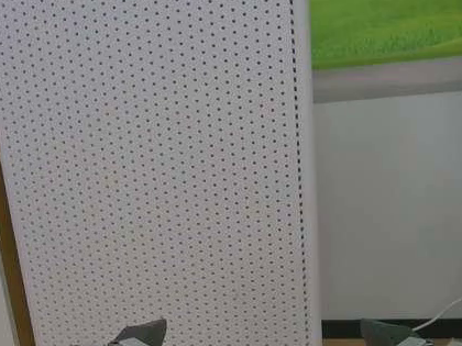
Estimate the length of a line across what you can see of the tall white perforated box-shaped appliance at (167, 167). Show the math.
Actual size ≈ 53.7 cm
Endpoints: (8, 197), (311, 142)
Apparent size = √((311 - 8)² + (197 - 142)²) = 308 px
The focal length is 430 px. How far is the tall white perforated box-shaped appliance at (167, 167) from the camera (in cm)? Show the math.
Depth = focal length · actual size / apparent size = 430 · 53.7 / 308 = 75.0 cm
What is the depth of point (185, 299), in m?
0.765
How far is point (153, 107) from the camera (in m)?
0.693
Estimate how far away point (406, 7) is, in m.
1.066
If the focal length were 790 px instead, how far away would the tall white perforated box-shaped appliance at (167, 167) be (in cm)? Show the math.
Depth = focal length · actual size / apparent size = 790 · 53.7 / 308 = 137.7 cm
